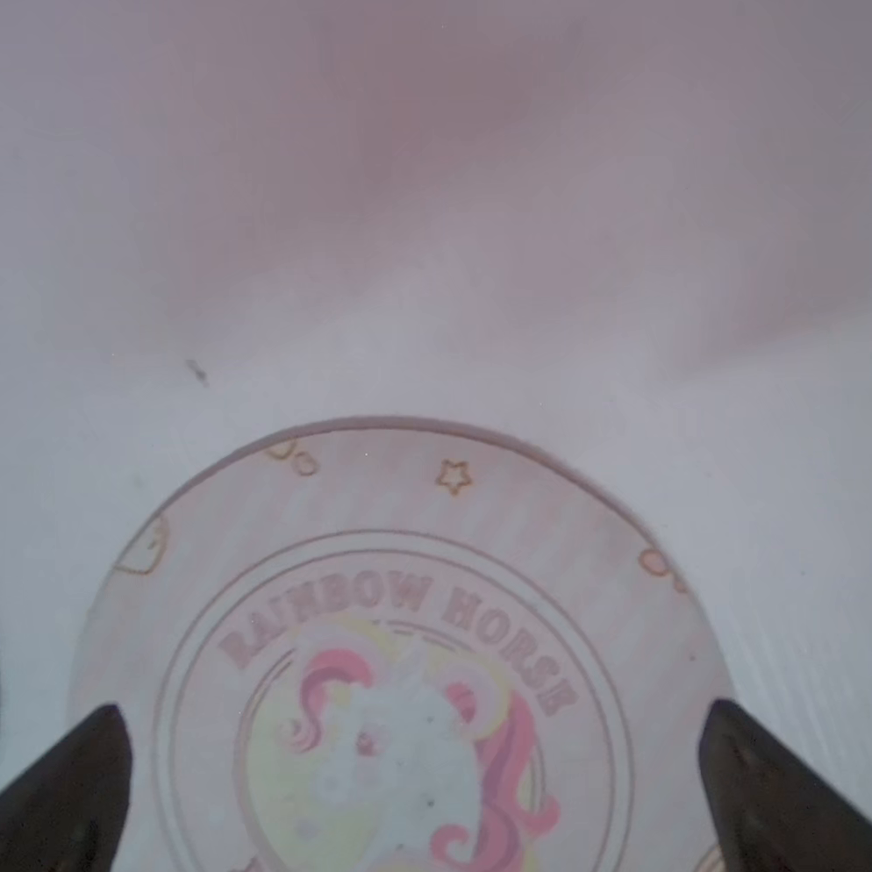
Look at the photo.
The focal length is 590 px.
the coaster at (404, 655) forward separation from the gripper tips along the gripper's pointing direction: 4.8 cm.
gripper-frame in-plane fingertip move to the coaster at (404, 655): Left: 0.6 cm and down: 3.7 cm.
